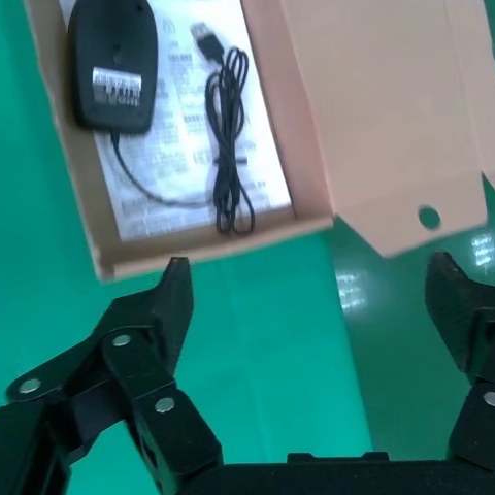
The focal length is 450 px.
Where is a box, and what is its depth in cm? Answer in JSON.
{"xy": [380, 77], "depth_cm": 38.7}
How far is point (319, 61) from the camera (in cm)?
35.9
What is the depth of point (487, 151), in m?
0.45
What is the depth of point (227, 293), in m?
0.36
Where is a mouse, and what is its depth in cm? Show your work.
Position in the image: (112, 25)
Edge pixels: (69, 67), (157, 67)
Size in pixels = 157 - 69 = 88 px
Real size ≈ 5.7 cm
Depth = focal length · real size / size in pixels = 450 · 5.7 / 88 = 29.1 cm
